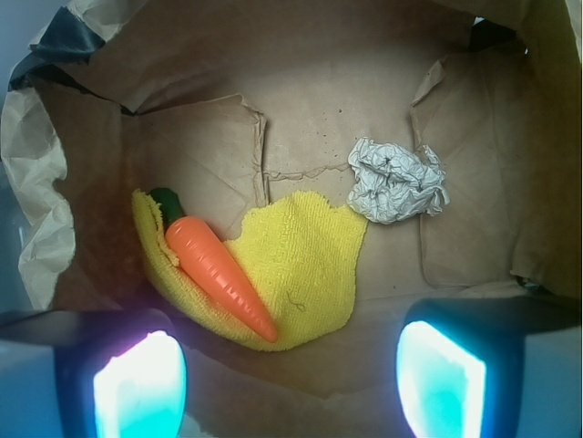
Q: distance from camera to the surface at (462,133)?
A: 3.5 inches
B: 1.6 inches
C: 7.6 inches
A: C
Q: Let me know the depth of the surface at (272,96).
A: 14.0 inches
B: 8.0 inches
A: B
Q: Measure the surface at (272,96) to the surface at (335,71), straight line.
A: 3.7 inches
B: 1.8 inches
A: B
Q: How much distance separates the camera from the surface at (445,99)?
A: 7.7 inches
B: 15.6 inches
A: A
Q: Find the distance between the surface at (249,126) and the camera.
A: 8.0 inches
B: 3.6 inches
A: A
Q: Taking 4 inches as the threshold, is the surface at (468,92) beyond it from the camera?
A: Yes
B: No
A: A
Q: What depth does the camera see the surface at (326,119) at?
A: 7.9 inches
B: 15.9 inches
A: A
